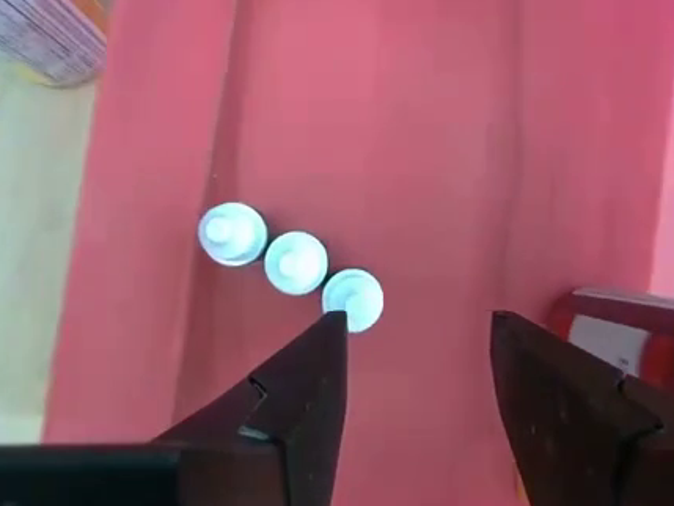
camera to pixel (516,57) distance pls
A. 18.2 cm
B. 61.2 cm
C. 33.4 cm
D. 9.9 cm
A. 18.2 cm
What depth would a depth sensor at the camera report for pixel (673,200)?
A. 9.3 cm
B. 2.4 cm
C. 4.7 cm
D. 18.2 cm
D. 18.2 cm
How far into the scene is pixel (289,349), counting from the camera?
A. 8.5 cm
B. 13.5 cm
A. 8.5 cm
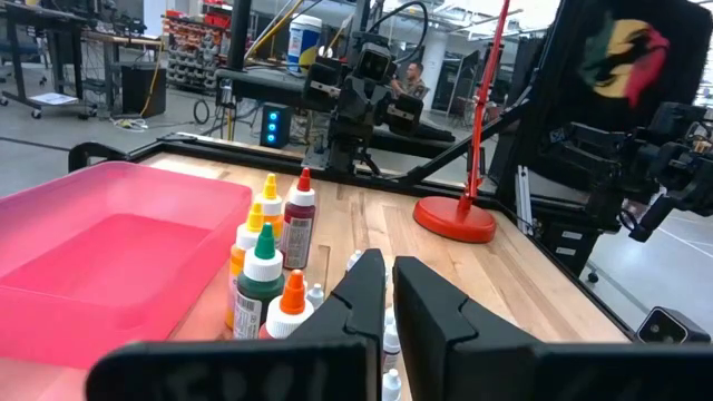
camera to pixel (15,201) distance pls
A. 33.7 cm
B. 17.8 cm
A. 33.7 cm
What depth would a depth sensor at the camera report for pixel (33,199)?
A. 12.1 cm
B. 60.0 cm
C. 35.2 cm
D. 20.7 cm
C. 35.2 cm
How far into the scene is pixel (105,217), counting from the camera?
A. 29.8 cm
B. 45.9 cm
B. 45.9 cm
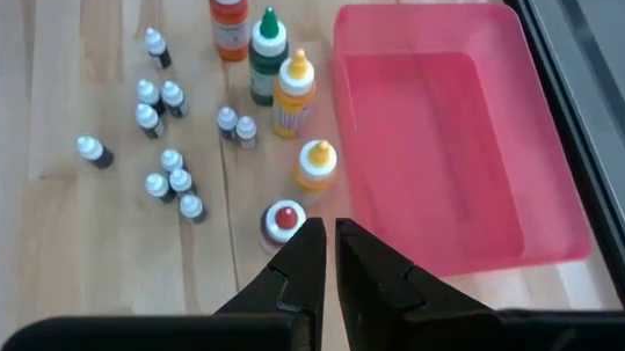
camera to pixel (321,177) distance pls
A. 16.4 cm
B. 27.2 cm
B. 27.2 cm
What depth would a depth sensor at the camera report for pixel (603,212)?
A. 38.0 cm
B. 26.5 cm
A. 38.0 cm
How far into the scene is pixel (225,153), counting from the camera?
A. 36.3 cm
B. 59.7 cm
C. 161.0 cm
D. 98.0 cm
A. 36.3 cm
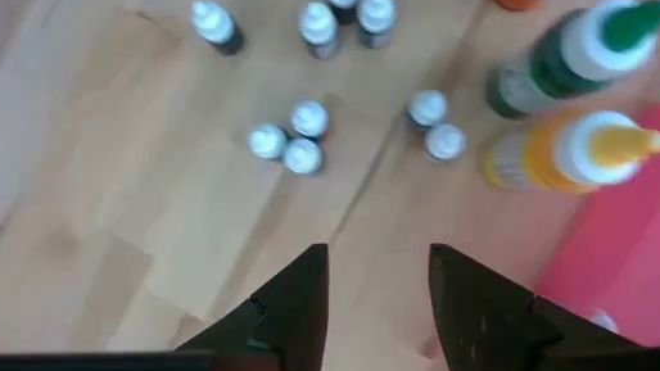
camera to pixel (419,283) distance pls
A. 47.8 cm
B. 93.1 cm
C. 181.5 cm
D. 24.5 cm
D. 24.5 cm
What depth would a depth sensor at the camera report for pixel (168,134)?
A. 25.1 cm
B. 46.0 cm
A. 25.1 cm
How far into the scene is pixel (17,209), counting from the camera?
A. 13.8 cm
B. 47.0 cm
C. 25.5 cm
C. 25.5 cm
